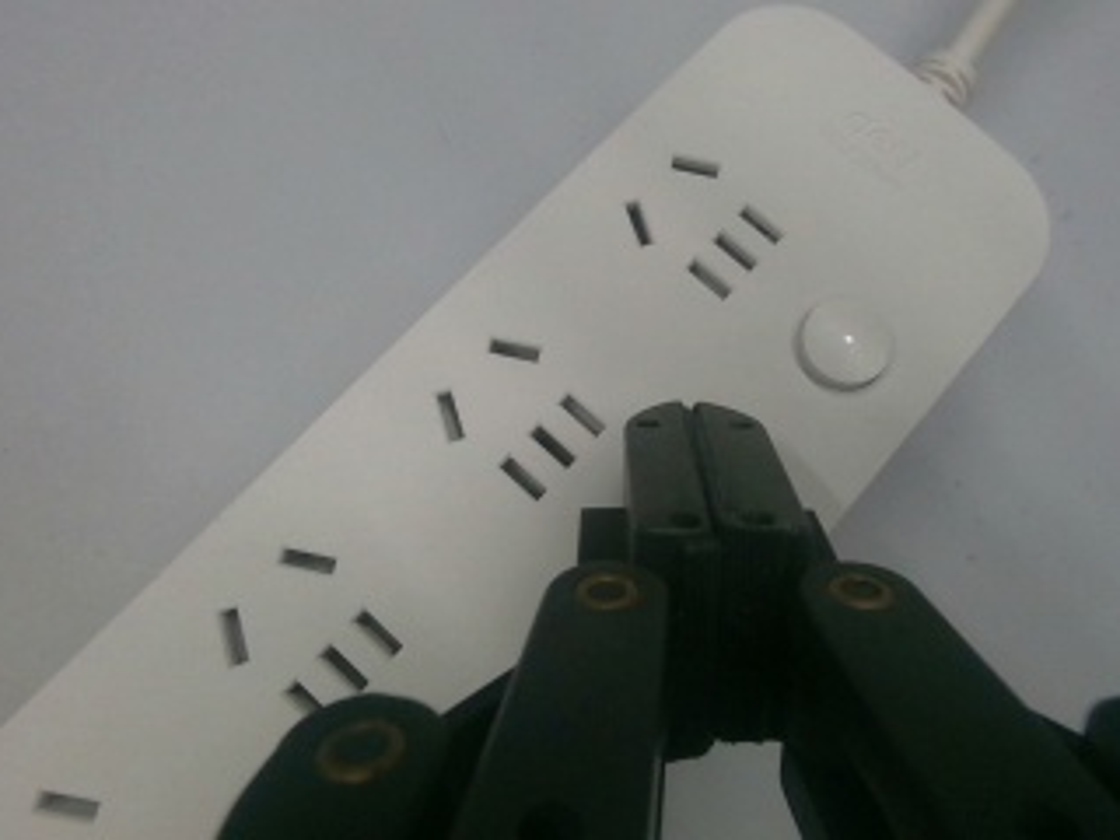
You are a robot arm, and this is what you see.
<question>Quick check: width of the round button?</question>
<answer>15 mm.</answer>
<question>Estimate the distance that separates the round button @ (845, 341) and the strip @ (393, 526).</question>
<answer>73 mm.</answer>
